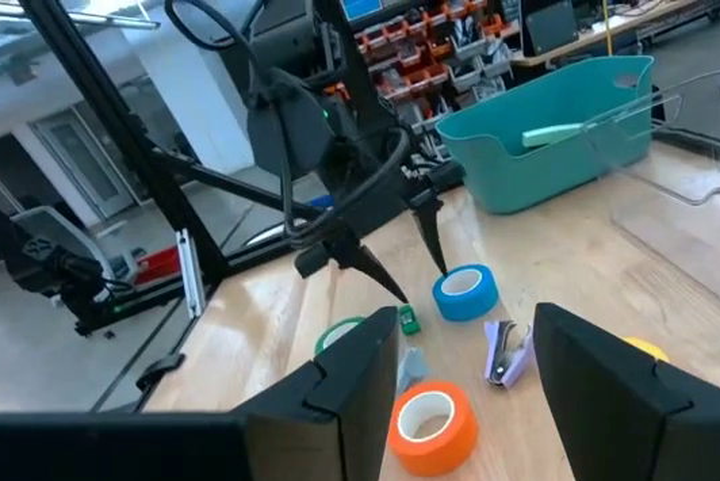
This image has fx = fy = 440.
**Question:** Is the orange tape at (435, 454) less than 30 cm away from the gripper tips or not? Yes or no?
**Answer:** yes

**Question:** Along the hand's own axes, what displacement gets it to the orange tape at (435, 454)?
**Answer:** left: 0.4 cm; down: 16.8 cm; forward: 12.1 cm

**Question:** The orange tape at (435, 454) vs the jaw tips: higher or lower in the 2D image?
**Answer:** lower

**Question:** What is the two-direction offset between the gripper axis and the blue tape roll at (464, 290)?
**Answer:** right: 3.1 cm; down: 14.6 cm

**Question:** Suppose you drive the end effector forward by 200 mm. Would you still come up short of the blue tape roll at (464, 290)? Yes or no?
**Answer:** yes

